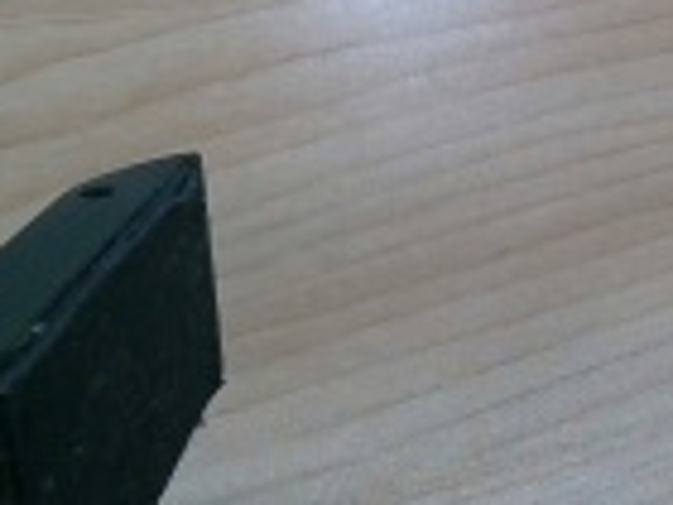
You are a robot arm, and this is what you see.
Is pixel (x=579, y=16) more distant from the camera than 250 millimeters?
No

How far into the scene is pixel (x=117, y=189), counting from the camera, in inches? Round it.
4

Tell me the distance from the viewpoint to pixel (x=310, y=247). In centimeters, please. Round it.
14

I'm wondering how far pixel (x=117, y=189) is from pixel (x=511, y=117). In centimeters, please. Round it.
8

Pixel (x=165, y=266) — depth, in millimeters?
88

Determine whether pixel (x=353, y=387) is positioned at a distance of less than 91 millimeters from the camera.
No

